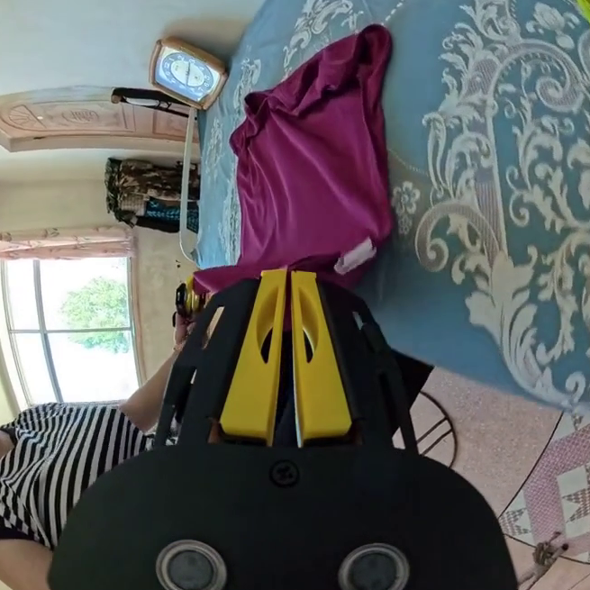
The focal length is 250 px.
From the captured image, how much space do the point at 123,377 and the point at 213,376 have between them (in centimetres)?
454.2

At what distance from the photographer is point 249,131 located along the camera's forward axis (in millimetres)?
572

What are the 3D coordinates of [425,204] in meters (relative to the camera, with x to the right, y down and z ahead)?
(0.144, -0.097, 0.245)

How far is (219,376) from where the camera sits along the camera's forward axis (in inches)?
2.81

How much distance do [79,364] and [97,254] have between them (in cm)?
185.0

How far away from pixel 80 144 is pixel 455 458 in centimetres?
339.3

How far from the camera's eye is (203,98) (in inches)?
41.09

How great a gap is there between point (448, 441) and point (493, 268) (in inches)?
33.64

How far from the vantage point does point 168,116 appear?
1509 mm

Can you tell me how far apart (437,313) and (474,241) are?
8.1 centimetres

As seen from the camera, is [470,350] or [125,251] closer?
[470,350]

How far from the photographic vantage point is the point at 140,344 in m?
3.357

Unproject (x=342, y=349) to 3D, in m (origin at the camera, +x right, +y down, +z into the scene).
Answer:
(0.016, 0.018, 0.081)

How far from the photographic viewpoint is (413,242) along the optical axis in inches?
10.32

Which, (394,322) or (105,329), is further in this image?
(105,329)

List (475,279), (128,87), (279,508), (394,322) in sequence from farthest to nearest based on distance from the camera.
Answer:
(128,87) > (394,322) > (475,279) > (279,508)

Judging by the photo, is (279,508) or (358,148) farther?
(358,148)

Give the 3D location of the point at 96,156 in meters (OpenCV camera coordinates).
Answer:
(-2.105, -1.458, 1.925)

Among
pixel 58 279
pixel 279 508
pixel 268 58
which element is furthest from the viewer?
pixel 58 279

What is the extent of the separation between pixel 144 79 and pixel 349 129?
4.738 feet

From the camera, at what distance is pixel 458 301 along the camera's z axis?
22.0 cm

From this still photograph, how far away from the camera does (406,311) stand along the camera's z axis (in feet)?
0.900

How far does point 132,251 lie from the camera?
299.0 centimetres
